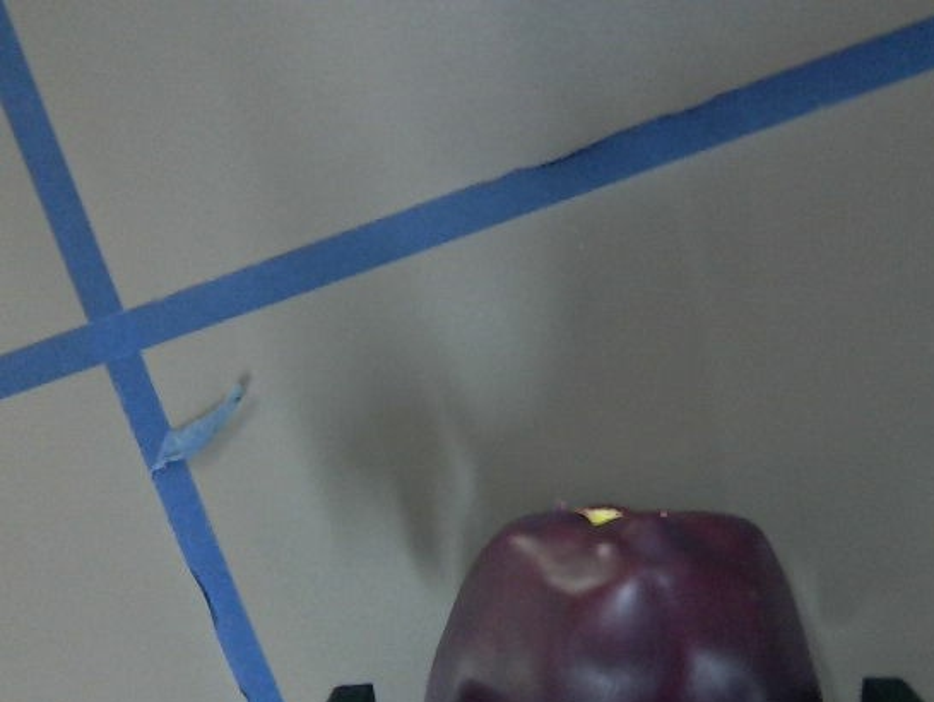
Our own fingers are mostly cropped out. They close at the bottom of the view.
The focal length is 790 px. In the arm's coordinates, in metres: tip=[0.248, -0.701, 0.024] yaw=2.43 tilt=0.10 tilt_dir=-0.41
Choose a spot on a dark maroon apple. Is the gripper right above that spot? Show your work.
Dark maroon apple: pixel (625, 668)
Where the gripper would land: (613, 698)
Gap right in the image ≈ 0.003 m
Gap up in the image ≈ 0.013 m
Image right, in the arm's axes = (cos(yaw), sin(yaw)) = (cos(2.43), sin(2.43)) = (-0.757, 0.653)
Image up, in the arm's axes = (-sin(yaw), cos(yaw)) = (-0.653, -0.757)
Move = gap right · image right + gap up · image up = 0.003 · (-0.757, 0.653) + 0.013 · (-0.653, -0.757) = (-0.011, -0.008) m
Target = tip + move = (0.248, -0.701) + (-0.011, -0.008) = (0.237, -0.709) m
Distance to move = √((-0.011)² + (-0.008)²) = 0.014 m
Lined up (within 0.02 m)? 0.014 < 0.02, so yes
